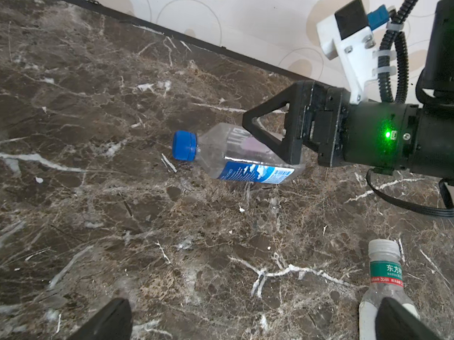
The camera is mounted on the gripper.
How far forward must the end effector still travel before its fingertips draw level with the white-labelled bottle at <384, 280>? In millimeters, please. Number only.
Answer: 169
How far does the white-labelled bottle at <384, 280> sit to either side of the jaws? In millimeters, please.
Answer: right by 179
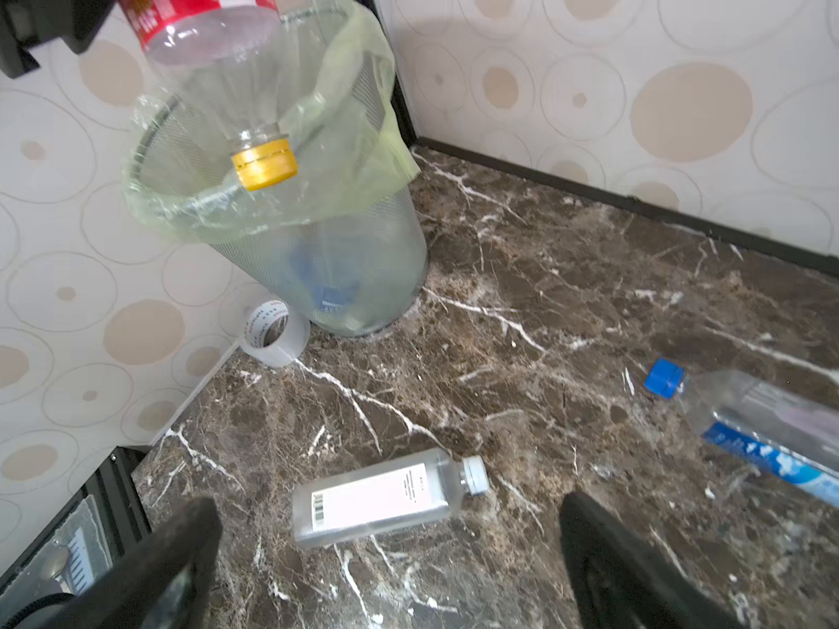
How far forward must the end effector still travel before its fingertips draw level with the blue-capped bottle at <786, 437>? In millimeters, please. Number only.
Answer: 132
How far does the bin at <365, 262> sit to either side of the jaws? In millimeters, please.
Answer: left by 23
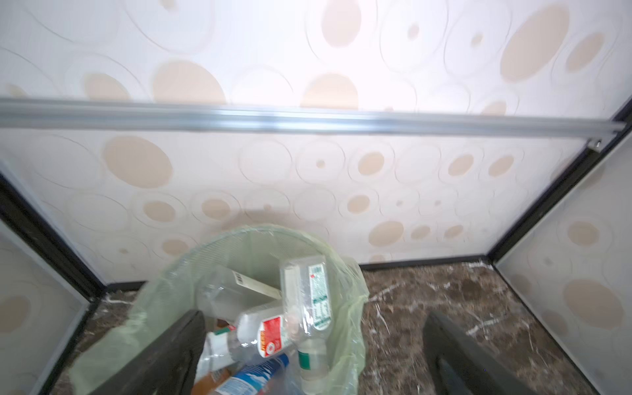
How far forward must the end effector still travel before its fingertips draw level with the green-printed bottle at <313, 294>? In millimeters, please. Number only.
Answer: 148
How far does the blue-labelled bottle at <254, 376> sit to either side of the jaws? In millimeters, please.
Answer: left by 73
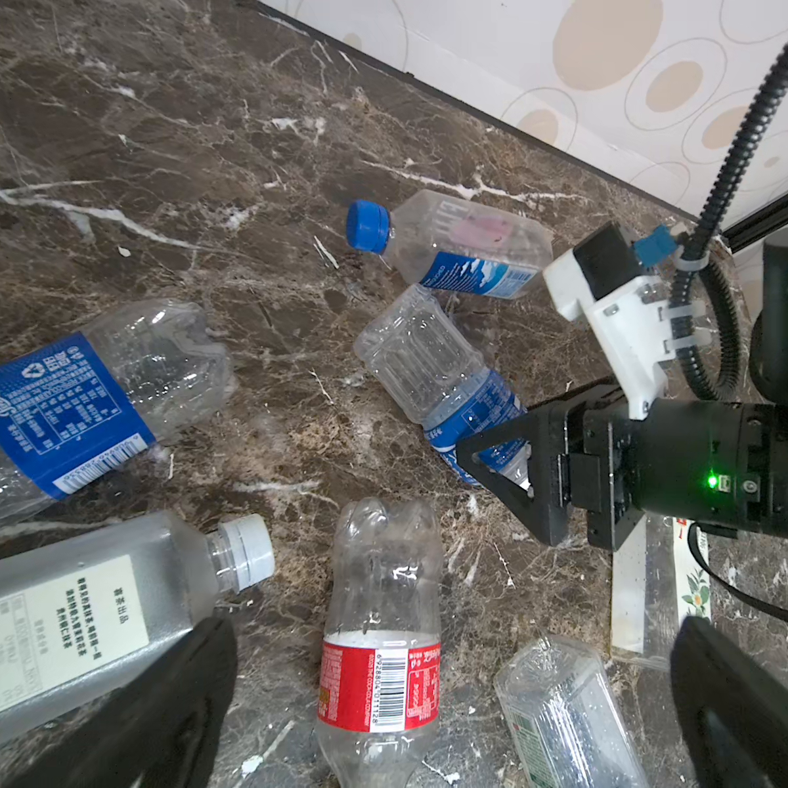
How far forward must the end effector still travel before its fingertips draw level with the white cap at <247, 552>? In millimeters, please. Number only.
Answer: 92
How far does the white cap at <247, 552> sit to either side of the jaws? In millimeters, please.
Answer: left by 92
